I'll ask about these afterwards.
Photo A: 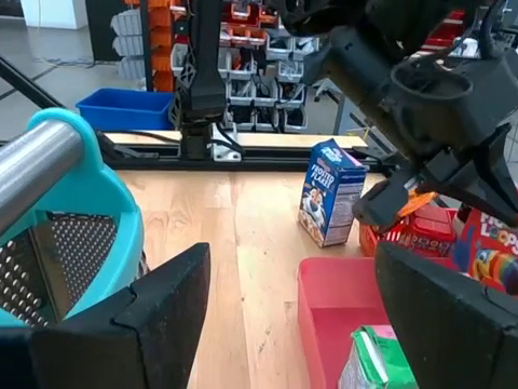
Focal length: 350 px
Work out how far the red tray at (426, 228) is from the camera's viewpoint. approximately 0.39 metres
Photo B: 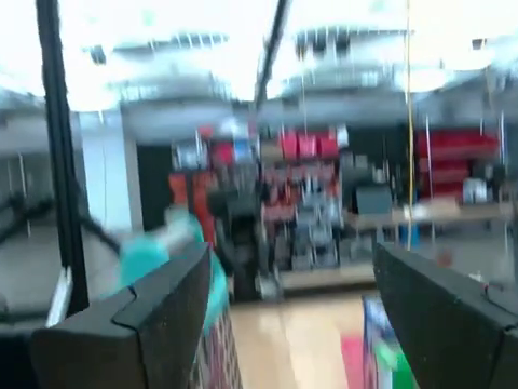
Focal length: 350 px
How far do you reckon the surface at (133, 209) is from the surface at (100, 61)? approximately 1.40 metres
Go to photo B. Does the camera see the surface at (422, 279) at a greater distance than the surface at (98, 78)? no
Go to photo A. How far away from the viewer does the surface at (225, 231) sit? approximately 0.50 metres
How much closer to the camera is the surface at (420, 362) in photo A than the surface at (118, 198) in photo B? 3.34 metres
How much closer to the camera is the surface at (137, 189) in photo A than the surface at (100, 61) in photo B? 2.60 metres
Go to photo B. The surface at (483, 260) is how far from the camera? approximately 3.23 metres
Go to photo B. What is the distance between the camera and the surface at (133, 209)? approximately 3.43 metres
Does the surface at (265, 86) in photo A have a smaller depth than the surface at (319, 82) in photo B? yes
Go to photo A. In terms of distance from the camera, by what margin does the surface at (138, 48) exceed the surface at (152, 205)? approximately 1.99 metres
